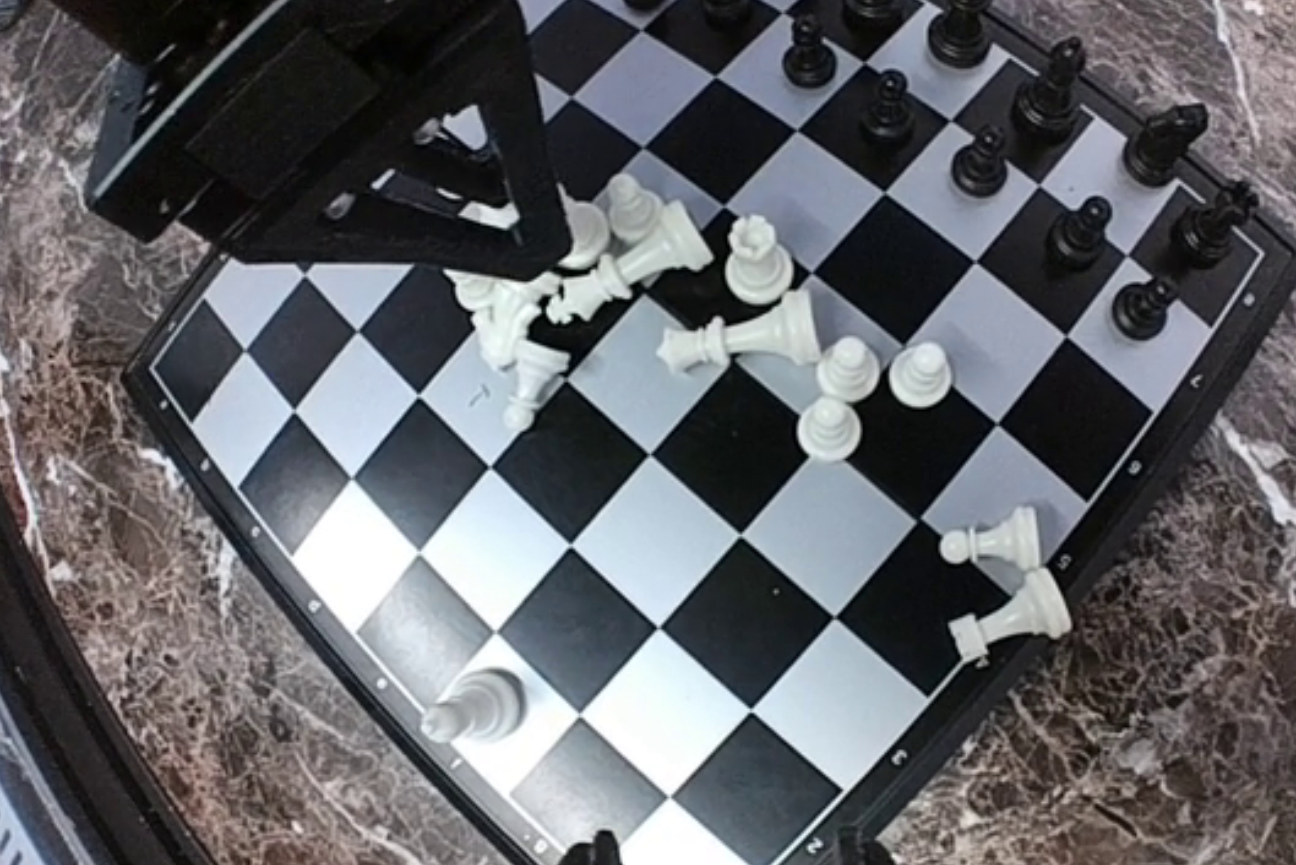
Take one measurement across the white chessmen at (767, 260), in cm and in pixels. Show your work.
Physical span: about 1.6 cm
Edges: (728, 260), (790, 260)
Apparent span = 790 - 728 = 62 px
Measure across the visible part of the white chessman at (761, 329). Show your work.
Physical span: about 3.8 cm
Edges: (666, 335), (815, 326)
Apparent span = sqrt((815 - 666)^2 + (335 - 326)^2) = 149 px
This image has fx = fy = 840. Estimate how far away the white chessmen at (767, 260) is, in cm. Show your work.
Depth = focal length * physical span / apparent span = 840 * 1.6 / 62 = 21.7 cm
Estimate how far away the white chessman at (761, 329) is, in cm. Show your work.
Depth = focal length * physical span / apparent span = 840 * 3.8 / 149 = 21.4 cm
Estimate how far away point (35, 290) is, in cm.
28.2
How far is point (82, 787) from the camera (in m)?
0.242
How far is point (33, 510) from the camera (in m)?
0.264
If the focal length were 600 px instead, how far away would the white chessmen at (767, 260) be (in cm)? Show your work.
Depth = focal length * physical span / apparent span = 600 * 1.6 / 62 = 15.5 cm
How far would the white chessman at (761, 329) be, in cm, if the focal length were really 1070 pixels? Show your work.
Depth = focal length * physical span / apparent span = 1070 * 3.8 / 149 = 27.3 cm
